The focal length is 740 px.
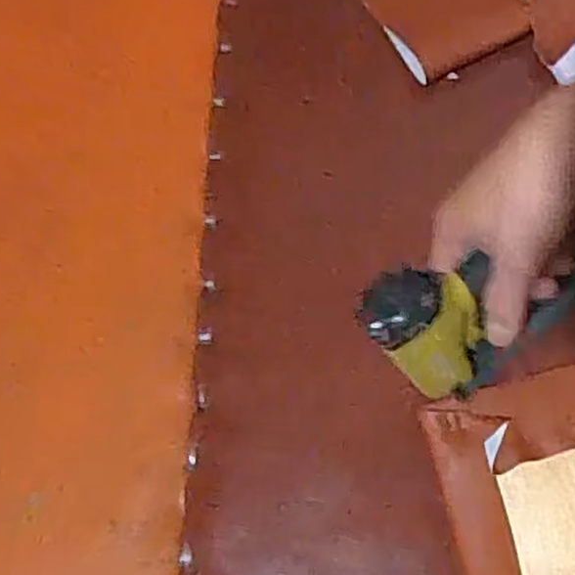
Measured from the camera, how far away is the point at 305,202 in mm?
642

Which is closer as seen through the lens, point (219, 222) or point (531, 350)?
point (531, 350)

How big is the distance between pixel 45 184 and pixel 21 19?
183 millimetres

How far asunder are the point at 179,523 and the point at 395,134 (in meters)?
0.358

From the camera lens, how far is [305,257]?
0.627 meters

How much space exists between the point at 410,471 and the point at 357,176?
0.255 meters

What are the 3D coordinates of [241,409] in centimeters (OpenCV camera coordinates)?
(-3.2, 9.5, 57.1)

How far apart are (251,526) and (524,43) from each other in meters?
0.449

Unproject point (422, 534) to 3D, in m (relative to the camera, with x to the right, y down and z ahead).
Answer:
(0.097, 0.176, 0.504)

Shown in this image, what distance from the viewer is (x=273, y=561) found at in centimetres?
51.3

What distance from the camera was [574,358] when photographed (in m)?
0.541

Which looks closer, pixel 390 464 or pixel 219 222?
pixel 390 464

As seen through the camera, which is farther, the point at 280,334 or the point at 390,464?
the point at 280,334

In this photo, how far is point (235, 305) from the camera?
61.3 centimetres

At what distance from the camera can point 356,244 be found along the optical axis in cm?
62.5

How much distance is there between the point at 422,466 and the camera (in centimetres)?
52.5

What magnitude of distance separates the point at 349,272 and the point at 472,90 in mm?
187

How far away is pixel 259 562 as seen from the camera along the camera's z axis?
514mm

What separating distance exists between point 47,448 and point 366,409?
233 millimetres

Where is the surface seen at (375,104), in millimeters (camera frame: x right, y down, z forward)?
(79, -154, 647)

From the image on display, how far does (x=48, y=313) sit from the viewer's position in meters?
0.614
